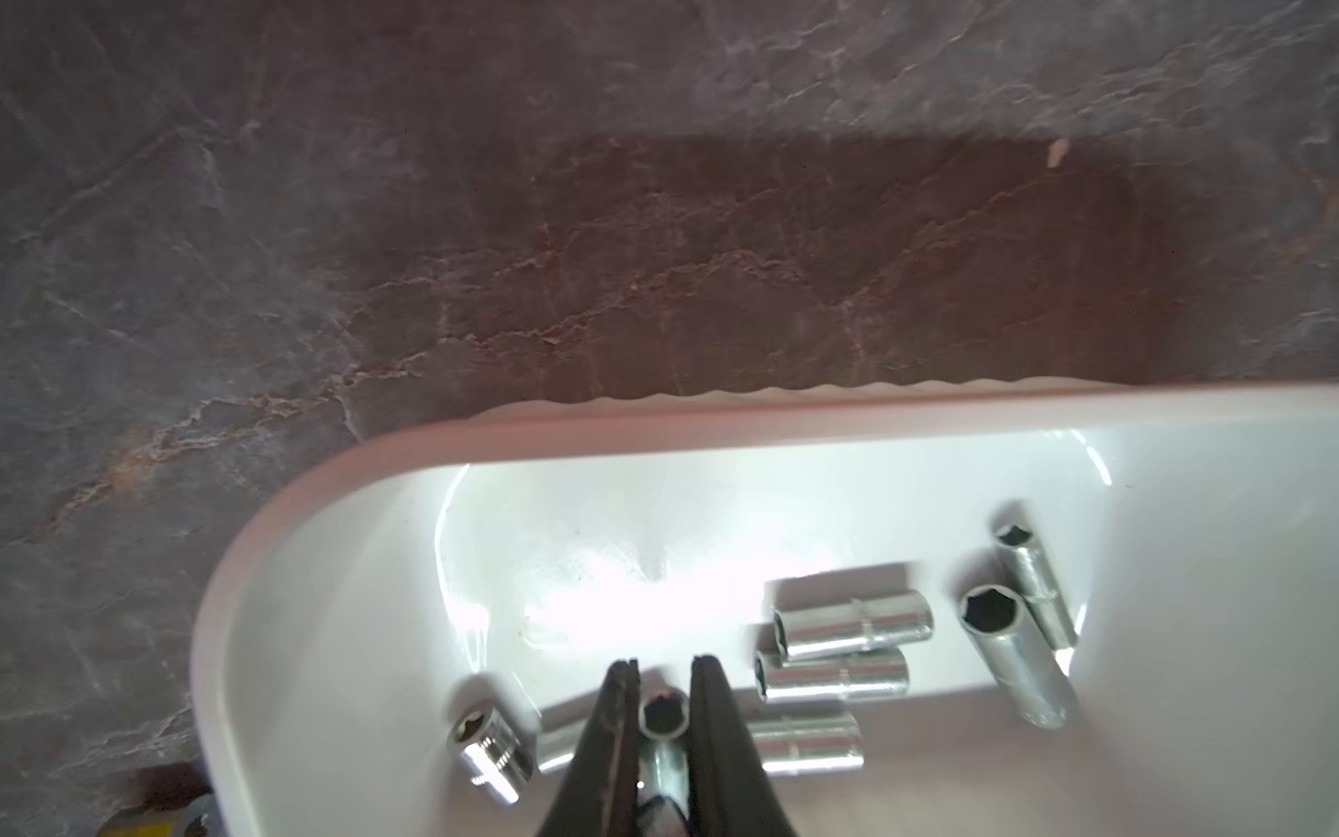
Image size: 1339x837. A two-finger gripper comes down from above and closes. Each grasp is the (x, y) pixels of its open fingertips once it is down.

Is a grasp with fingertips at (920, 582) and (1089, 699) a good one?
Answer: No

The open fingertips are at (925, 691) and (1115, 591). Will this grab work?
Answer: No

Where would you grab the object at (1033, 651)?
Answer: [[939, 662], [1083, 582]]

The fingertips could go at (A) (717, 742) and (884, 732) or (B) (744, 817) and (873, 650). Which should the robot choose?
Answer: A

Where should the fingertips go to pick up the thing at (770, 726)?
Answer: [[717, 748], [891, 713]]

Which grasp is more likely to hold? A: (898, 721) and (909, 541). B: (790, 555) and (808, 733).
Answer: A

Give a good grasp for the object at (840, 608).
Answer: [[874, 557], [905, 702]]

